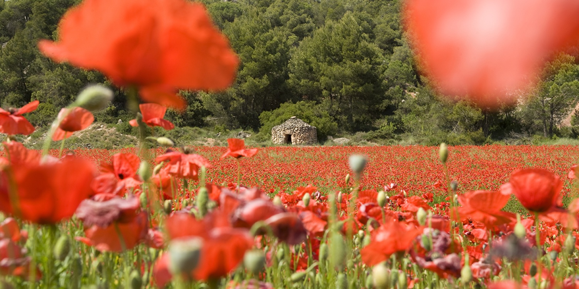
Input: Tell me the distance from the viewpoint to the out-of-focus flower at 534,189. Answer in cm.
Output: 63.7 centimeters
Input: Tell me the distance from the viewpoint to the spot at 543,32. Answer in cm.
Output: 37.2 centimeters
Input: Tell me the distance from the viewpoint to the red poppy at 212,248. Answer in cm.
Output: 42.0 centimeters
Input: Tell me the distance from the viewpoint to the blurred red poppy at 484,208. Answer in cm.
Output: 67.4 centimeters
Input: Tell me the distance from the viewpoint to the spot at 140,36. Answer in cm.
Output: 45.4 centimeters
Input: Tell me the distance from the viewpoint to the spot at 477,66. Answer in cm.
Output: 37.6 centimeters
